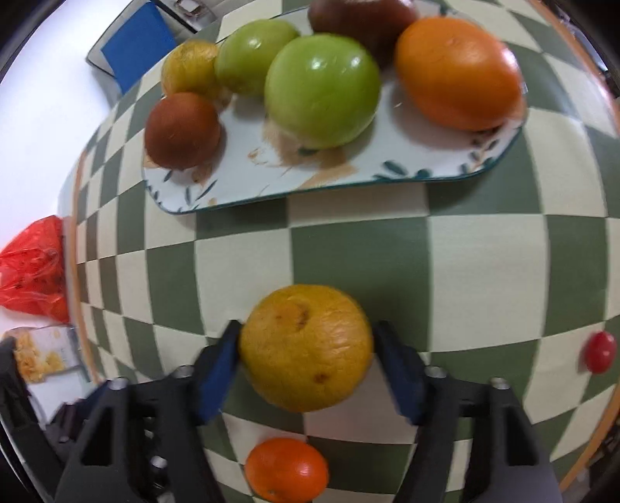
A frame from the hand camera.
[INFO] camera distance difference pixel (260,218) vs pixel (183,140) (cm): 3.5
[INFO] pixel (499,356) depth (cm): 10.2
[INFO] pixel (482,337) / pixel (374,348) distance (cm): 7.0
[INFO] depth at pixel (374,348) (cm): 10.5
